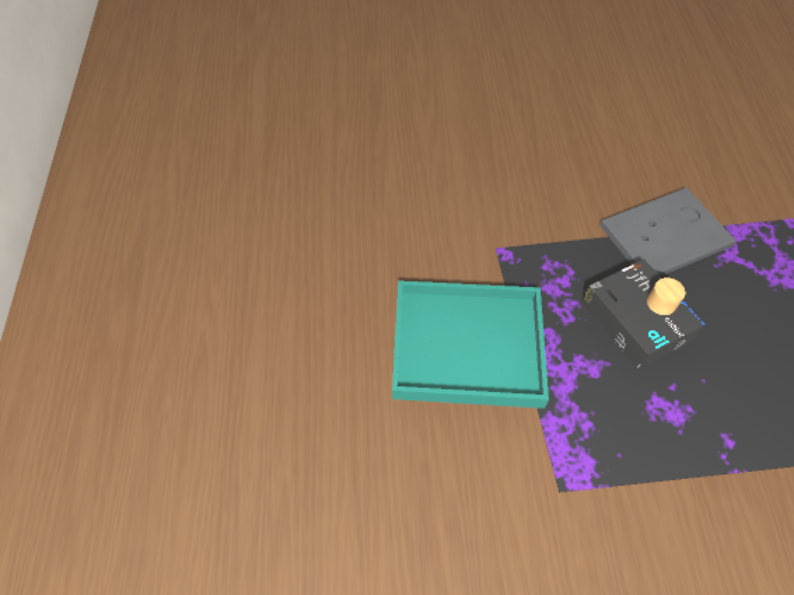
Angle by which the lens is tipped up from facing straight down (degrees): 33
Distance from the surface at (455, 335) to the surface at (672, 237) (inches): 10.9
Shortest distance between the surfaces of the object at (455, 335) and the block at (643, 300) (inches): 1.9
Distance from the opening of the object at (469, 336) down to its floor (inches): 0.6
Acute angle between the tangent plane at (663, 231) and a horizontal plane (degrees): 1
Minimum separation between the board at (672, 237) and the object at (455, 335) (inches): 4.7
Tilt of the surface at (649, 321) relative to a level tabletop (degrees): 0
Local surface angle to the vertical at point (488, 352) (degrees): 90
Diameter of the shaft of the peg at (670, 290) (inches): 1.1
